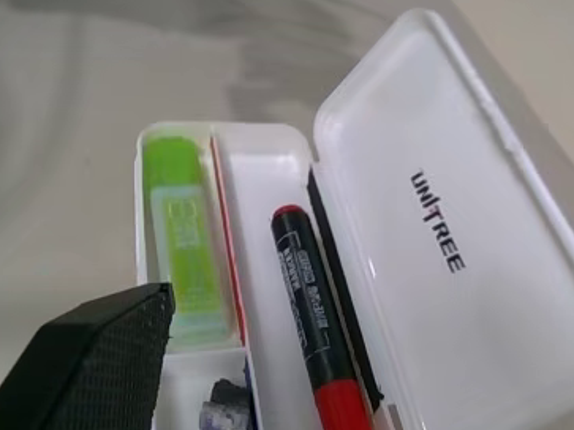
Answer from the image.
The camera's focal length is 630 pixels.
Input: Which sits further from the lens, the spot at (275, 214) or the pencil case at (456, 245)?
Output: the spot at (275, 214)
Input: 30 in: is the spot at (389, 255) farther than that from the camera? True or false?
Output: false
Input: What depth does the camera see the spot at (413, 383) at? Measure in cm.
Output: 23.8 cm
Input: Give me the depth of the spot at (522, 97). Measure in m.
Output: 0.461 m
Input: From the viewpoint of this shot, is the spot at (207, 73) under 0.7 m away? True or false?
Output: true
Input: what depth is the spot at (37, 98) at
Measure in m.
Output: 0.357 m
